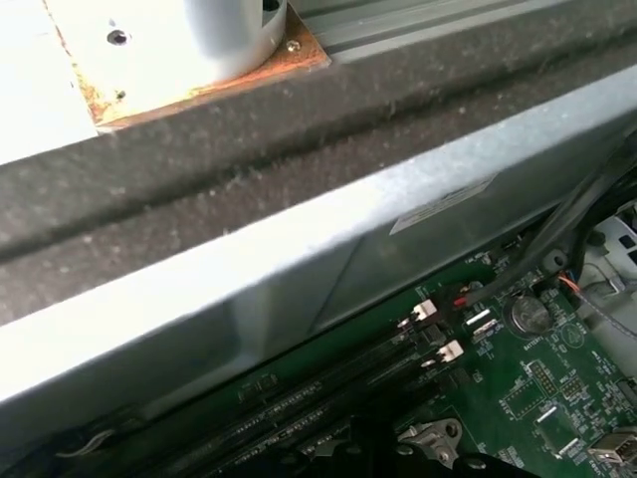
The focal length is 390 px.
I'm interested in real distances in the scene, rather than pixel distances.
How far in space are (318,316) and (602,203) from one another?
0.681 ft

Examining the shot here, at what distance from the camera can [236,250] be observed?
34 millimetres

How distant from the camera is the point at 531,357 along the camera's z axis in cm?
19.3

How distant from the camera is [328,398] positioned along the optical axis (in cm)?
16.9

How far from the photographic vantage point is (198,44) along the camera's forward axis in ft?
0.747

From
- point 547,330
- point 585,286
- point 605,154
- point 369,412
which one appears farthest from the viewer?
point 585,286

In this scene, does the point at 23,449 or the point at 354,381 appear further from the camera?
the point at 354,381

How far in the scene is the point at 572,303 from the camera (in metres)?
0.218

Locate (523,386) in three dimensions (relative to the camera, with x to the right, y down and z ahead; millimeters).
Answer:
(97, 68, 186)

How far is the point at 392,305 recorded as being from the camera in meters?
0.191

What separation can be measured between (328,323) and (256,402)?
0.046 metres

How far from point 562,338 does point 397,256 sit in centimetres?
13.1

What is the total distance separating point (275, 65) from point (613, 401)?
0.272 meters

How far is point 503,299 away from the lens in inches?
7.99

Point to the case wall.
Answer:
(298, 269)

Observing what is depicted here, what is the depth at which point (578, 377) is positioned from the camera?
7.55 inches

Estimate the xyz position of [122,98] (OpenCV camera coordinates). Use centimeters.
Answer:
(-11.8, -8.8, 23.4)

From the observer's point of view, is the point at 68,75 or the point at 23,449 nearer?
the point at 23,449
